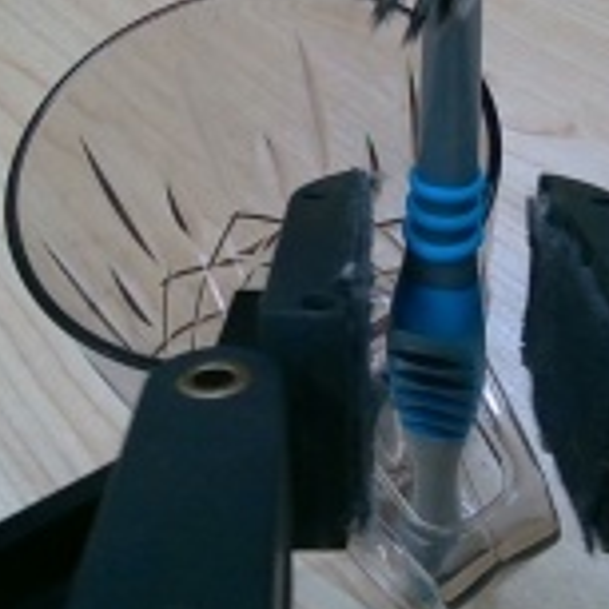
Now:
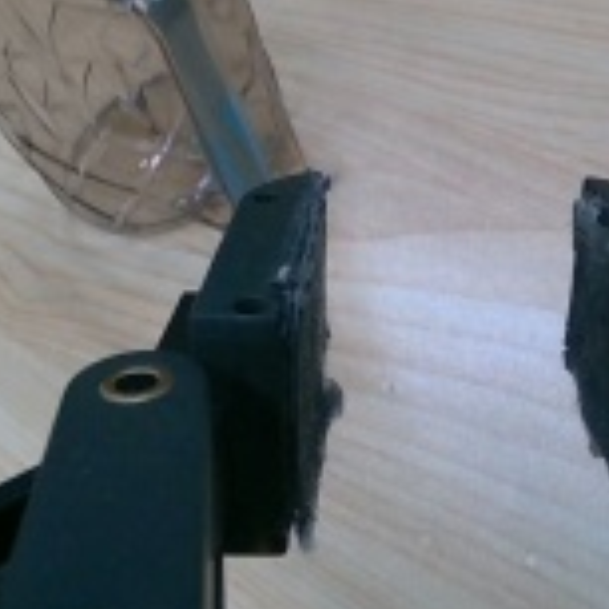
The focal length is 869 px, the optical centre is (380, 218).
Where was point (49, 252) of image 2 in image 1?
hidden
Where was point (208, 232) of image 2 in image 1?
[363, 560]
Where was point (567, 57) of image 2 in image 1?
out of view
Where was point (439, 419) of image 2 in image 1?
out of view
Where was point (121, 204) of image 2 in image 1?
hidden
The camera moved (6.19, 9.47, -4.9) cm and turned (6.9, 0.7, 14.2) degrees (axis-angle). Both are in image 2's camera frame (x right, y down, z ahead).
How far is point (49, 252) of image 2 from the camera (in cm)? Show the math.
In image 1: hidden, so can't triangulate
Estimated depth ≈ 24.1 cm
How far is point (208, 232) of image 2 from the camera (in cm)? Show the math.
In image 1: (363, 560)
Lens distortion: small
Without the rotation = (363, 560) rotated by (-6.9, -0.7, -14.2) degrees = (454, 681)
Disparity in y = 681 - 232 = 449 px
Pixels from centre = 681 - 218 = 463 px
Depth = (focal length · move down - pixels from centre · move ahead) / disparity = (869 · 9.47 - 463 · (-4.9)) / 449 = (8229.43 - (-2268.7)) / 449 = 10498.13 / 449 = 23.4 cm
